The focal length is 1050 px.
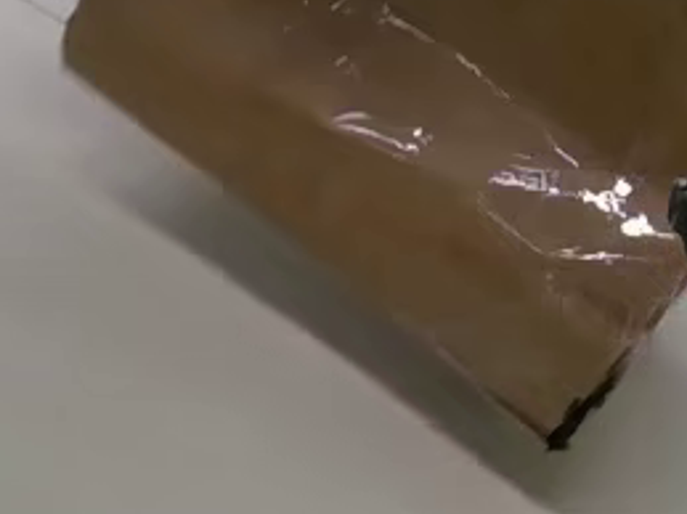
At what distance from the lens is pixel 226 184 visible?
32.8 cm

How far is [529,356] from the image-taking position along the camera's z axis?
0.303 m

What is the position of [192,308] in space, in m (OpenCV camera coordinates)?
(-0.050, 0.017, 0.347)

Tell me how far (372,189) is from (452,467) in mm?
84

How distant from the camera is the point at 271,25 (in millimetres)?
314

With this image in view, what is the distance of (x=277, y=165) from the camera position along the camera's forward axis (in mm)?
319

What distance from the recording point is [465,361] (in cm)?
31.2

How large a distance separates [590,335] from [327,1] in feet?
0.395

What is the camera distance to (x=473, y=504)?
0.310m

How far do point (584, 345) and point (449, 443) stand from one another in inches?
2.22

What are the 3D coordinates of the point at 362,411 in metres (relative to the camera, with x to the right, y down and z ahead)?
(0.005, 0.047, 0.329)

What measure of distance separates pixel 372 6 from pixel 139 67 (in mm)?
77

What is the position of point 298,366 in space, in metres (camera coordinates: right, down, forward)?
(-0.015, 0.034, 0.339)

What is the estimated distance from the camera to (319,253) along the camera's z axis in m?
0.323

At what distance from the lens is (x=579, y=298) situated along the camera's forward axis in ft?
0.968

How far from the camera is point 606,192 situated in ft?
0.982

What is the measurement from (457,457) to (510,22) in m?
0.128
